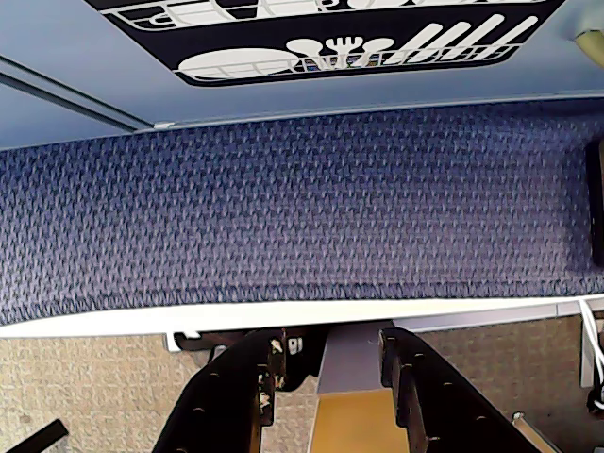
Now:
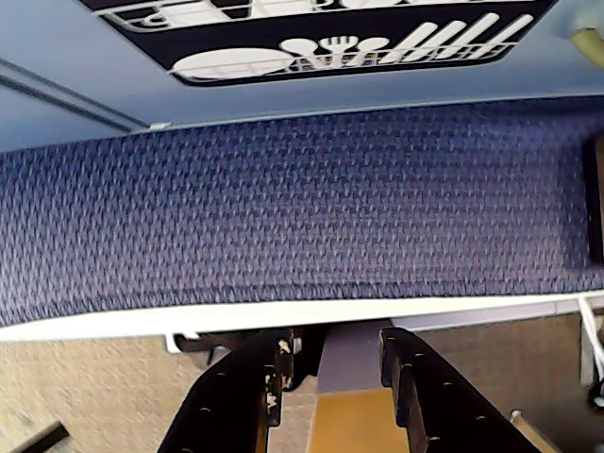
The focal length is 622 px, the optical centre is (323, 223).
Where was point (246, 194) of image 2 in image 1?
[250, 194]
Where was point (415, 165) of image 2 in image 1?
[419, 166]
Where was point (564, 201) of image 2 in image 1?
[568, 203]
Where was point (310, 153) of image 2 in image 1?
[313, 153]
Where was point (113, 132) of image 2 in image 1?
[117, 131]
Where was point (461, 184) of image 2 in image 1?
[464, 185]
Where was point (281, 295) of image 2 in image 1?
[284, 295]
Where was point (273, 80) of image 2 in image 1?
[278, 80]
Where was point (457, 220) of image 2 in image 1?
[460, 221]
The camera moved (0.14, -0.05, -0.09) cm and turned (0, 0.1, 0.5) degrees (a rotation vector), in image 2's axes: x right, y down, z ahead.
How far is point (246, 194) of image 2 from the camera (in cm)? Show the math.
In image 1: (250, 194)
Lens distortion: small
Corrected for the turn = (250, 194) rotated by (0, -0.1, -0.5) degrees = (249, 195)
Disparity in x = 249 - 246 = 3 px, too small to triangulate
Depth: about 31.6 cm
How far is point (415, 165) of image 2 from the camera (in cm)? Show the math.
In image 1: (419, 166)
Lens distortion: small
Corrected for the turn = (419, 166) rotated by (0, -0.1, -0.5) degrees = (417, 165)
Disparity in x = 417 - 415 = 2 px, too small to triangulate
Depth: about 31.5 cm
